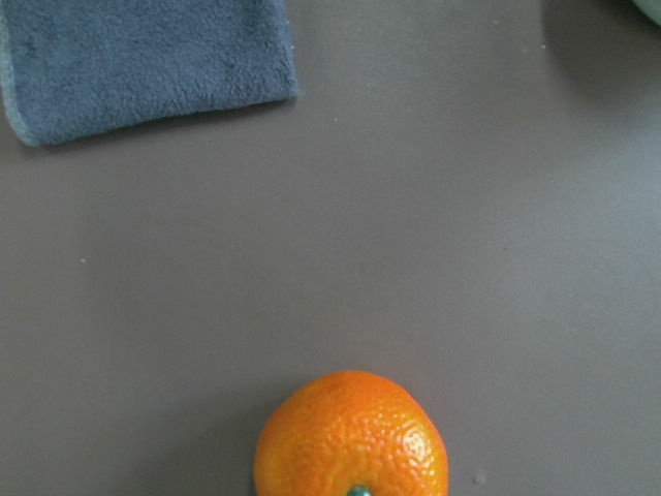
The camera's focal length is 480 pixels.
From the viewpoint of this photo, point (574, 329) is 21.5 cm away.
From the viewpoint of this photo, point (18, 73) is 20.3 cm away.
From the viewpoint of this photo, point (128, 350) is 20.9 cm away.
